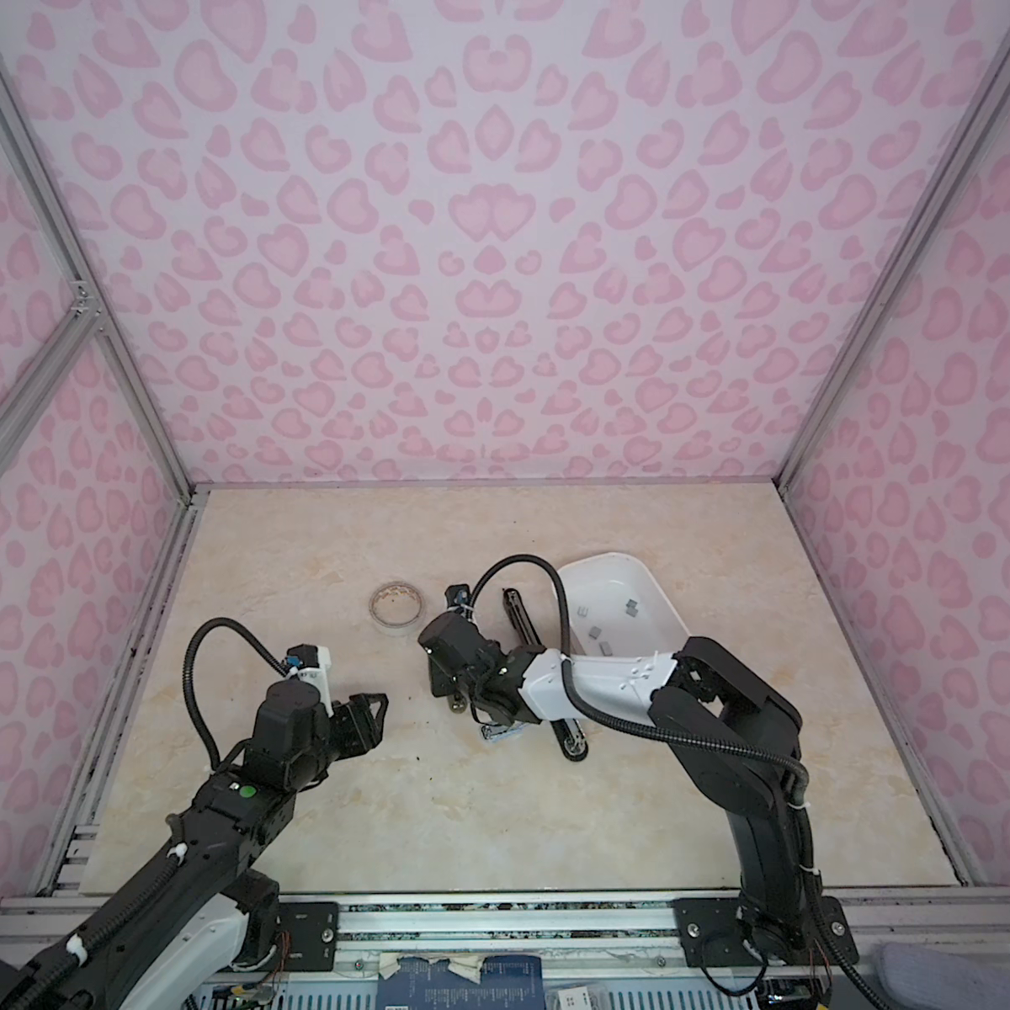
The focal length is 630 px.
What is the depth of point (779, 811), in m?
0.522
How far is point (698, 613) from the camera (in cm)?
104.2
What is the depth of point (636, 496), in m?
1.220
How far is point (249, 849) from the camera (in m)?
0.590
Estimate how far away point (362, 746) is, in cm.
74.7
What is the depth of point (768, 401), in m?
1.130
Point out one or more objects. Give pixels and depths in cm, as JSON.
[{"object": "clear tape roll", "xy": [395, 603], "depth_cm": 105.6}]
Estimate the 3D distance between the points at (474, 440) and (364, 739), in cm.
63.2
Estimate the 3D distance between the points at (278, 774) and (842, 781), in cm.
75.5
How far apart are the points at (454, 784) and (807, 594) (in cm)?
67.4
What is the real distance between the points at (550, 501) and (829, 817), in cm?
65.9
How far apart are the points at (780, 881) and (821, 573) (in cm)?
70.7
